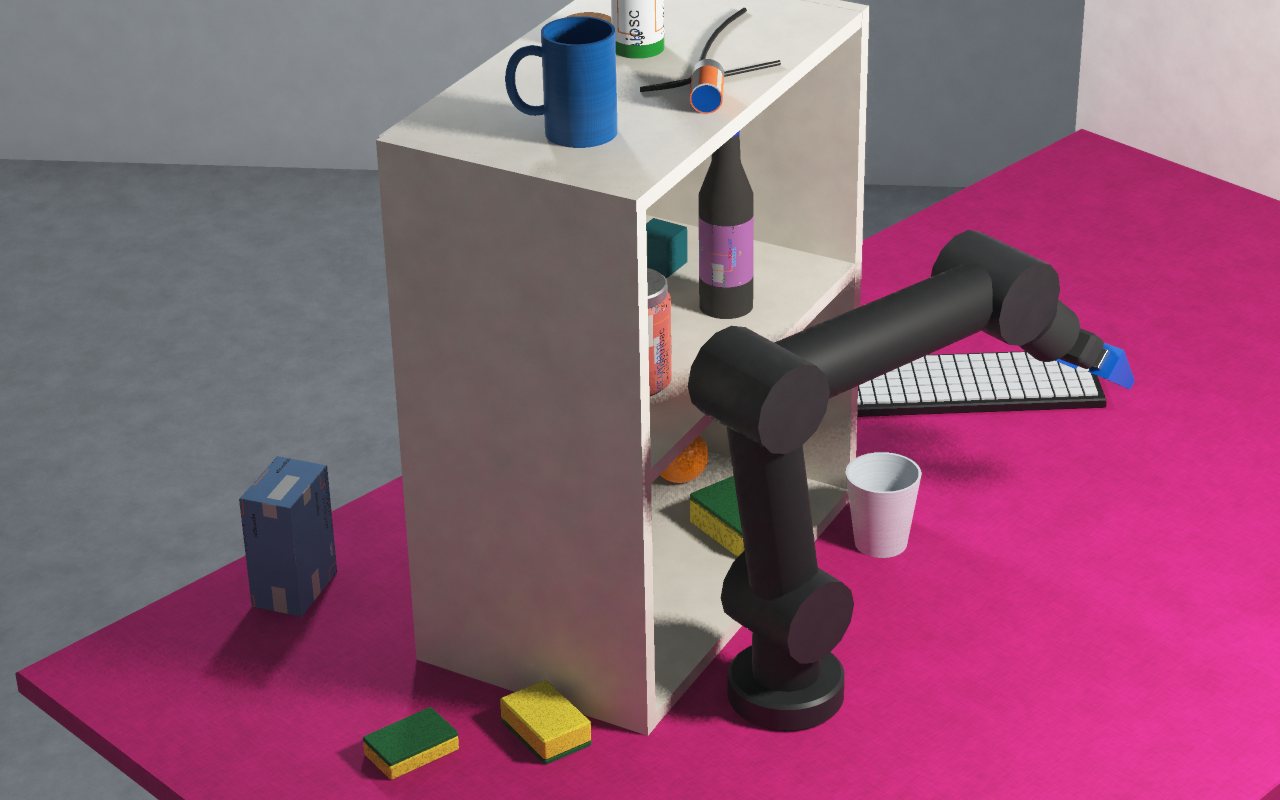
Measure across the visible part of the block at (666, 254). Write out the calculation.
True span ≈ 6.4 cm
Opposite edges: (665, 221), (668, 276)
Span in the image = √((668 − 665)² + (276 − 221)²) = 55 px
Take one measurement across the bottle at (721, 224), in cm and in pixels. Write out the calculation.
True span ≈ 5.9 cm
Opposite edges: (699, 224), (753, 224)
Span in the image = 753 − 699 = 54 px
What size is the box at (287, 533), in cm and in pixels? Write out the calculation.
True span ≈ 18.1 cm
Opposite edges: (280, 457), (296, 615)
Span in the image = √((296 − 280)² + (615 − 457)²) = 159 px
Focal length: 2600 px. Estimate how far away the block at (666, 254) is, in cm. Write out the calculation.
Depth = focal length × true span / span in the image = 2600 × 6.4 / 55 = 302.5 cm
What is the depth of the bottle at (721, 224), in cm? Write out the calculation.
Depth = focal length × true span / span in the image = 2600 × 5.9 / 54 = 284.1 cm
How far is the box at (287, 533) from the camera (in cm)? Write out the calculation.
Depth = focal length × true span / span in the image = 2600 × 18.1 / 159 = 296.0 cm
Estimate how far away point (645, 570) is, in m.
2.655
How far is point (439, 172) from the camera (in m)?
2.537
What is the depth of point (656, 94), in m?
2.638
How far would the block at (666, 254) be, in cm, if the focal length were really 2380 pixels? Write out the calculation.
Depth = focal length × true span / span in the image = 2380 × 6.4 / 55 = 276.9 cm
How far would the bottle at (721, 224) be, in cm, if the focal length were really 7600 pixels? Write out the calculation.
Depth = focal length × true span / span in the image = 7600 × 5.9 / 54 = 830.4 cm
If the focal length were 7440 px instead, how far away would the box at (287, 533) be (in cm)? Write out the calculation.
Depth = focal length × true span / span in the image = 7440 × 18.1 / 159 = 846.9 cm
